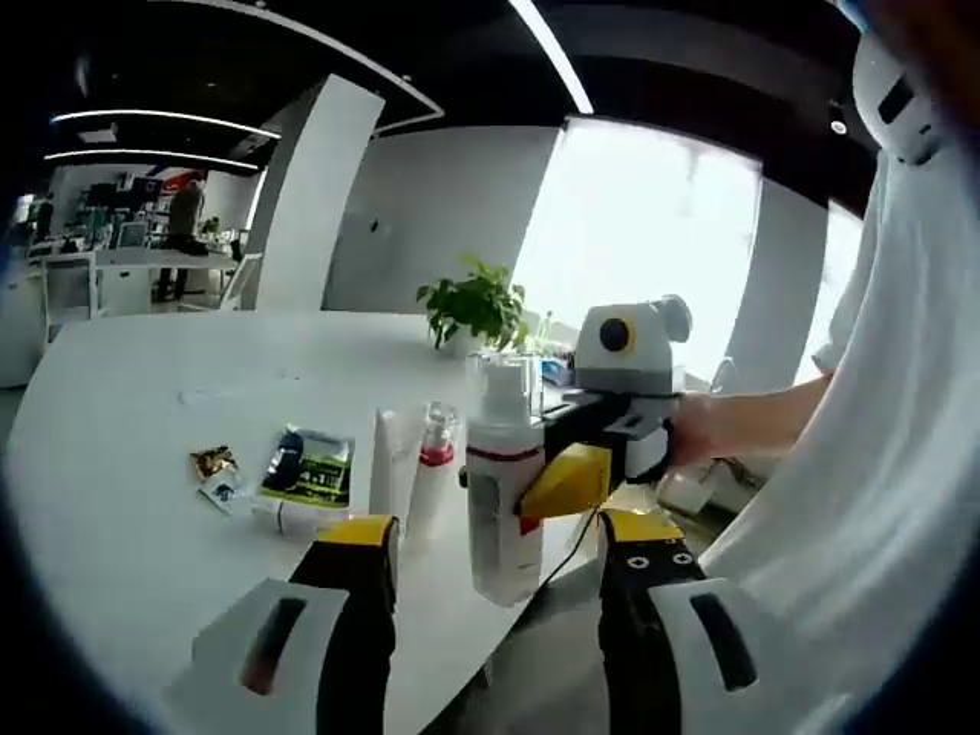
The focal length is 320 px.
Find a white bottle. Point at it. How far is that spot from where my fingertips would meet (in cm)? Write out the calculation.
Where the fingertips would meet: pixel (490, 492), depth ≈ 12.4 cm
White bottle: pixel (506, 440), depth ≈ 12.7 cm
Ahead = object depth − fingertip depth = 12.7 − 12.4 = 0.3 cm
Right of the fingertips ≈ 0.6 cm
Down from the fingertips ≈ -2.1 cm
Straight-line distance = √(ahead² + right² + down²) = √(0.3² + 0.6² + (-2.1)²) = 2.2 cm
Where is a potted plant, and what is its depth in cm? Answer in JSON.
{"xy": [478, 310], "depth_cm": 102.6}
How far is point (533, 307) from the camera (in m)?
2.619
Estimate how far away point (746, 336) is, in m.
1.793
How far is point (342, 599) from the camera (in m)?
0.055
